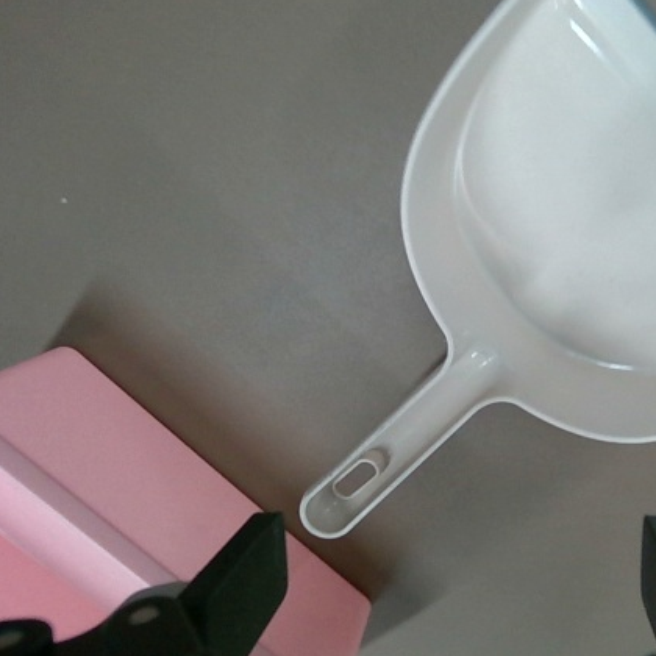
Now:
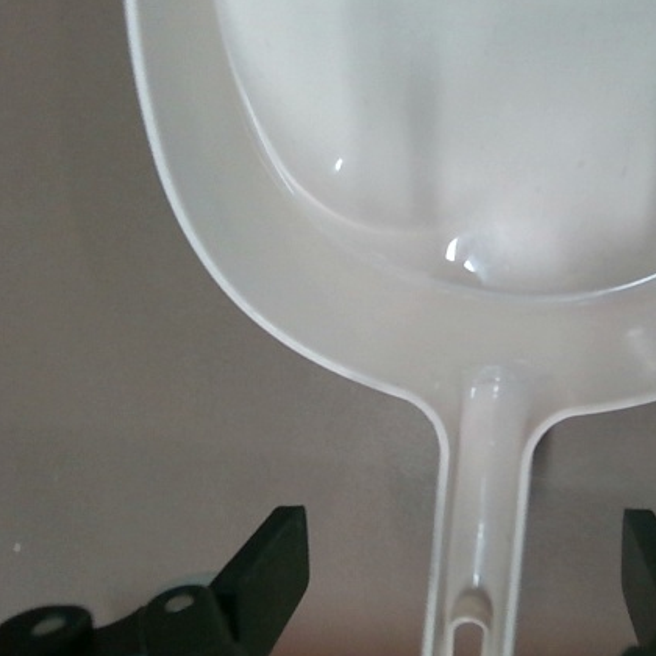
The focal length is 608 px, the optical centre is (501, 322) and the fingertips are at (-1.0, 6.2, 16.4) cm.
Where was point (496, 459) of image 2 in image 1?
[459, 396]
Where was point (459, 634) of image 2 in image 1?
[359, 467]
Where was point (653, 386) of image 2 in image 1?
[563, 419]
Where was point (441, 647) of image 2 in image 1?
[346, 468]
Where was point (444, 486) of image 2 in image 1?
[424, 391]
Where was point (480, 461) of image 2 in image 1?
[449, 391]
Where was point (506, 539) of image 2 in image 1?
[428, 440]
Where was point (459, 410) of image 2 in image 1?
[459, 356]
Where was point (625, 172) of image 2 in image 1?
[628, 302]
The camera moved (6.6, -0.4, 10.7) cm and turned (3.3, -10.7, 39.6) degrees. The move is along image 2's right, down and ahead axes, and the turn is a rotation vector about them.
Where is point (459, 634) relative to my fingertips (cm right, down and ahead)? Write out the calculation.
Match in image 1: (359, 467)
Lens distortion: small
With the camera's turn undone = (359, 467) rotated by (-3.3, 10.7, -39.6) degrees = (602, 521)
Disparity in x = 602 − 459 = 143 px
Pixels from centre = 602 − 501 = 101 px
Depth = (focal length × move right − pixels from centre × move ahead) / disparity = (608 × 6.6 − 101 × 10.7) / 143 = (4012.8 − 1080.7) / 143 = 2932.1 / 143 = 20.5 cm
Right of the camera = (x − centre x) × depth / focal length = (459 − 501) × 20.5 / 608 = -1.4 cm
Down from the camera = (y − centre y) × depth / focal length = (634 − 322) × 20.5 / 608 = 10.5 cm
From the fingertips = (right, down, depth) − fingertips = (-1.4, 10.5, 20.5) − (-1.0, 6.2, 16.4) = (-0.4, 4.3, 4.1) cm
Between the fingers? no
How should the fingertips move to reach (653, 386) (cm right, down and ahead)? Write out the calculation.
Match in image 1: (563, 419)
Lens distortion: small
With the camera's turn undone = (563, 419) rotated by (-3.3, 10.7, -39.6) degrees = (737, 353)
Disparity in x = 737 − 653 = 84 px
Pixels from centre = 737 − 501 = 236 px
Depth = (focal length × move right − pixels from centre × move ahead) / disparity = (608 × 6.6 − 236 × 10.7) / 84 = (4012.8 − 2525.2) / 84 = 1487.6 / 84 = 17.7 cm
Right of the camera = (x − centre x) × depth / focal length = (653 − 501) × 17.7 / 608 = 4.4 cm
Down from the camera = (y − centre y) × depth / focal length = (386 − 322) × 17.7 / 608 = 1.9 cm
From the fingertips = (right, down, depth) − fingertips = (4.4, 1.9, 17.7) − (-1.0, 6.2, 16.4) = (5.4, -4.3, 1.3) cm
Between the fingers? no
